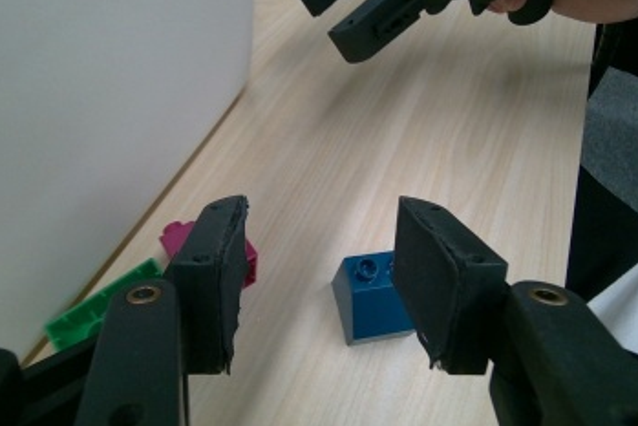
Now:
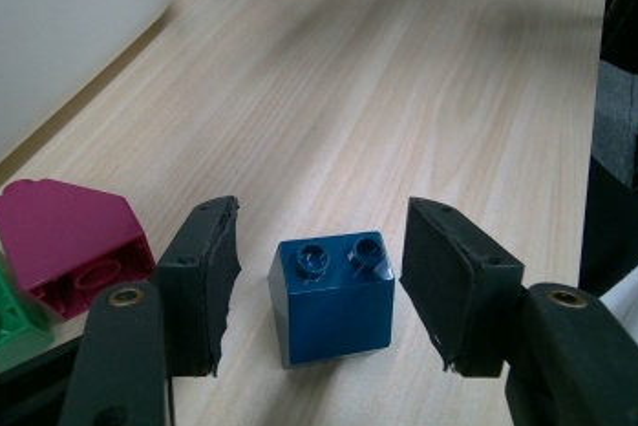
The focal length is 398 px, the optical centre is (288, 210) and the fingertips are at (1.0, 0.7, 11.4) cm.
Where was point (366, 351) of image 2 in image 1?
[403, 332]
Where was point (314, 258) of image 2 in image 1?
[368, 268]
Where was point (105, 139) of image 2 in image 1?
[208, 188]
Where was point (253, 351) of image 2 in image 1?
[325, 334]
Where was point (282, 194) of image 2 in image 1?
[337, 223]
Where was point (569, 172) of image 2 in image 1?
[559, 197]
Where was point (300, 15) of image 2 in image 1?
[340, 82]
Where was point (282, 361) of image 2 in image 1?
[346, 340]
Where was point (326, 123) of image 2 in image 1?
[365, 167]
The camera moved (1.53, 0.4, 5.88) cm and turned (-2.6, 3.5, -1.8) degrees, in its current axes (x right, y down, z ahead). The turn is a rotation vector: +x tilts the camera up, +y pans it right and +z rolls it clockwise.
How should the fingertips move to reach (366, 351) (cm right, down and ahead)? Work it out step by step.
Match in image 1: (403, 332)
Lens distortion: small
Corrected for the turn = (403, 332) rotated by (2.6, -3.5, 1.8) degrees = (372, 314)
Shift in y = 314 - 351 = -37 px
Pixels from centre = 314 - 210 = 104 px
Depth = (focal length * move down - pixels from centre * move ahead) / shift = (398 * 0.4 - 104 * 5.88) / (-37) = (159.2 - 611.52) / (-37) = -452.32 / (-37) = 12.2 cm
Right of the camera = (x - centre x) * depth / focal length = (366 - 288) * 12.2 / 398 = 2.4 cm
Down from the camera = (y - centre y) * depth / focal length = (351 - 210) * 12.2 / 398 = 4.3 cm
Offset = (right, down, depth) - fingertips = (2.4, 4.3, 12.2) - (1.0, 0.7, 11.4) = (1.4, 3.6, 0.8) cm
Would the fingertips close on that exact spot? no
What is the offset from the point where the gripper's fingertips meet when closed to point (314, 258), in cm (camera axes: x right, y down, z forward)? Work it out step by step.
Match in image 1: (368, 268)
Lens distortion: small
Corrected for the turn = (368, 268) rotated by (2.6, -3.5, 1.8) degrees = (341, 251)
Shift in x = 341 - 314 = 27 px
Pixels from centre = 341 - 288 = 53 px
Depth = (focal length * move right - pixels from centre * move ahead) / shift = (398 * 1.53 - 53 * 5.88) / 27 = (608.94 - 311.64) / 27 = 297.3 / 27 = 11.0 cm
Right of the camera = (x - centre x) * depth / focal length = (314 - 288) * 11.0 / 398 = 0.7 cm
Down from the camera = (y - centre y) * depth / focal length = (258 - 210) * 11.0 / 398 = 1.3 cm
Offset = (right, down, depth) - fingertips = (0.7, 1.3, 11.0) - (1.0, 0.7, 11.4) = (-0.3, 0.6, -0.4) cm
Would the fingertips close on that exact spot? yes
